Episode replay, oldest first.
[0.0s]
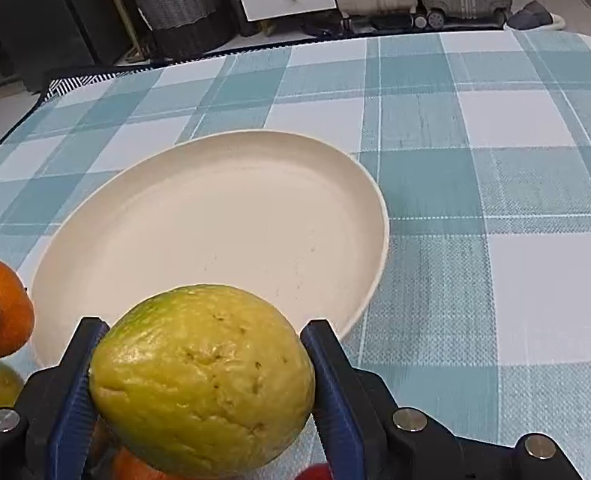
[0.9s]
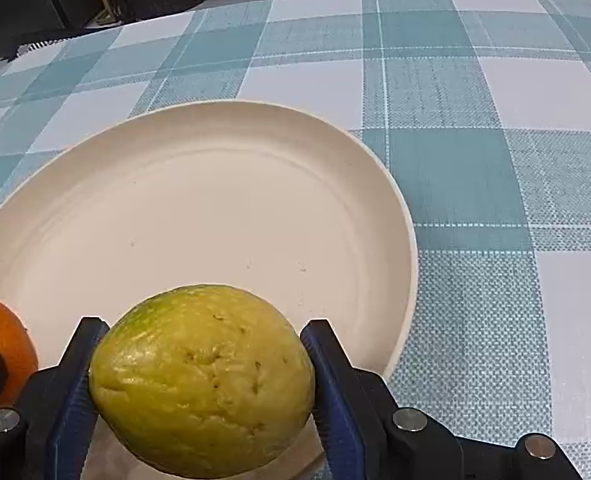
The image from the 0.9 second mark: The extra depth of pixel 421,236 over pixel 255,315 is 3 inches.
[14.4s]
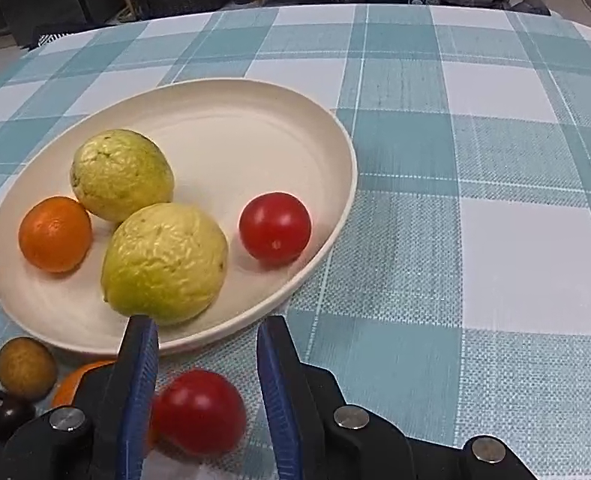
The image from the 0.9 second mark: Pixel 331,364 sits 4 inches from the camera.
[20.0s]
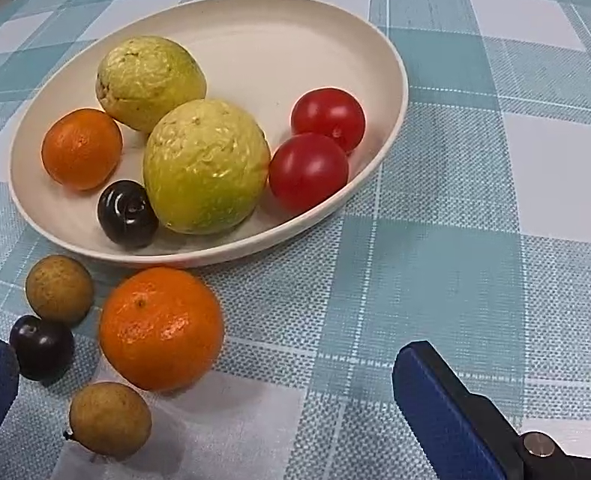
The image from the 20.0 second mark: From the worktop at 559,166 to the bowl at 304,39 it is 6 inches.
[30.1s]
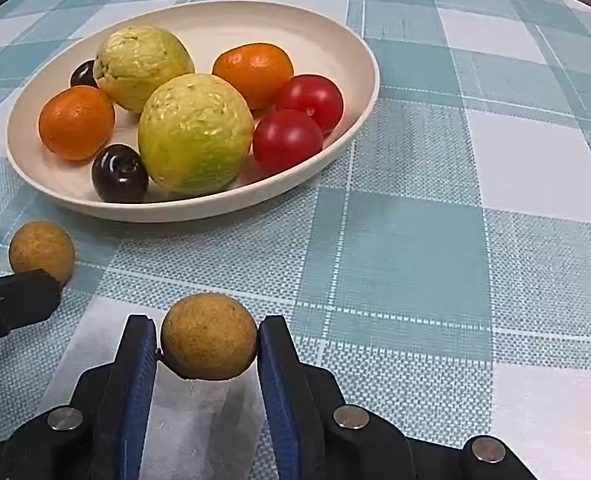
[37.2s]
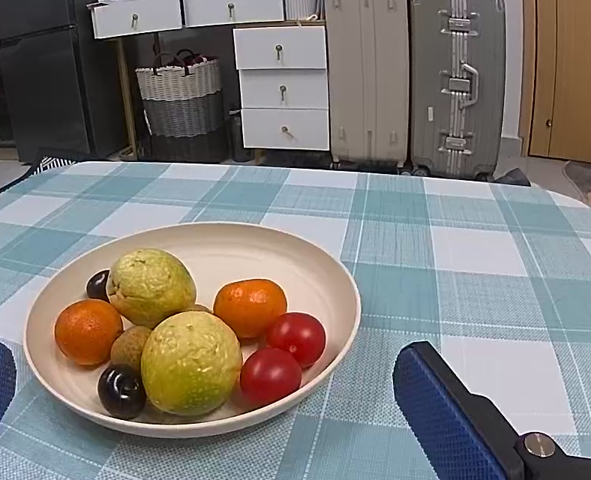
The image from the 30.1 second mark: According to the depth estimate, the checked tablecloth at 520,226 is 7 inches from the camera.
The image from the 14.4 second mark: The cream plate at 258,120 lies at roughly 11 inches from the camera.
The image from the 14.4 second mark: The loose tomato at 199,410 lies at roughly 5 inches from the camera.
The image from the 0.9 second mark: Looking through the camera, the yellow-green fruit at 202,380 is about 3 inches away.
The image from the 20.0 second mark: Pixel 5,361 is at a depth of 4 inches.
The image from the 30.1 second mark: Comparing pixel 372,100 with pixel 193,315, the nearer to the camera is pixel 193,315.
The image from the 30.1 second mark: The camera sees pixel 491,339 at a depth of 6 inches.
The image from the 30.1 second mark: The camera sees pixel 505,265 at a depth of 7 inches.
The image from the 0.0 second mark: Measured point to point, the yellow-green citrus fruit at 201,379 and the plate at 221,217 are 8 inches apart.
